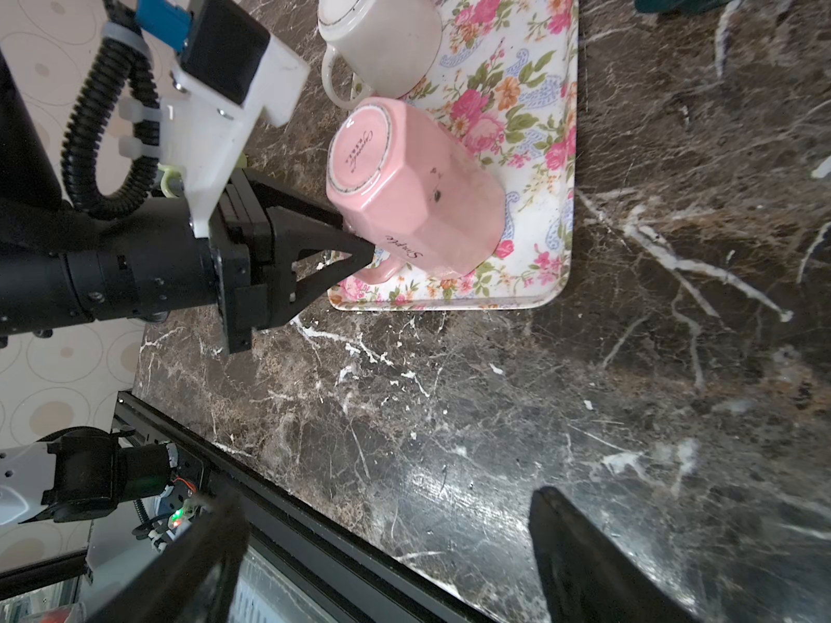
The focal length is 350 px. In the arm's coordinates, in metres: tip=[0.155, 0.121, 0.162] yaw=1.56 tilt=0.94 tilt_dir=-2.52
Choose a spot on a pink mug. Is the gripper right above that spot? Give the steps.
Pink mug: at (416, 198)
Spot straight below the gripper: (546, 445)
Error right in the picture ~ -0.026 m
Error up in the picture ~ 0.122 m
Picture right, in the arm's axes = (cos(yaw), sin(yaw)) = (cos(1.56), sin(1.56)) = (0.011, 1.000)
Picture up, in the arm's axes = (-sin(yaw), cos(yaw)) = (-1.000, 0.011)
Move = error right * picture right + error up * picture up = -0.026 * (0.011, 1.000) + 0.122 * (-1.000, 0.011) = (-0.122, -0.025) m
Target = tip + move = (0.155, 0.121) + (-0.122, -0.025) = (0.033, 0.096) m
Distance to move = sqrt((-0.122)**2 + (-0.025)**2) = 0.125 m
Lined up (within 0.02 m)? 0.125 >= 0.02, so no
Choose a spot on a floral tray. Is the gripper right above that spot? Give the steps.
Floral tray: at (499, 87)
Spot straight below the gripper: (546, 445)
Error right in the picture ~ -0.007 m
Error up in the picture ~ 0.246 m
Picture right, in the arm's axes = (cos(yaw), sin(yaw)) = (cos(1.56), sin(1.56)) = (0.011, 1.000)
Picture up, in the arm's axes = (-sin(yaw), cos(yaw)) = (-1.000, 0.011)
Move = error right * picture right + error up * picture up = -0.007 * (0.011, 1.000) + 0.246 * (-1.000, 0.011) = (-0.246, -0.004) m
Target = tip + move = (0.155, 0.121) + (-0.246, -0.004) = (-0.091, 0.117) m
Distance to move = sqrt((-0.246)**2 + (-0.004)**2) = 0.246 m
Lined up (within 0.02 m)? 0.246 >= 0.02, so no
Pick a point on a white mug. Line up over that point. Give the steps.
White mug: at (385, 35)
Spot straight below the gripper: (546, 445)
Error right in the picture ~ -0.078 m
Error up in the picture ~ 0.296 m
Picture right, in the arm's axes = (cos(yaw), sin(yaw)) = (cos(1.56), sin(1.56)) = (0.011, 1.000)
Picture up, in the arm's axes = (-sin(yaw), cos(yaw)) = (-1.000, 0.011)
Move = error right * picture right + error up * picture up = -0.078 * (0.011, 1.000) + 0.296 * (-1.000, 0.011) = (-0.297, -0.075) m
Target = tip + move = (0.155, 0.121) + (-0.297, -0.075) = (-0.142, 0.046) m
Distance to move = sqrt((-0.297)**2 + (-0.075)**2) = 0.306 m
Lined up before the move (within 0.02 m)? 0.306 >= 0.02, so no
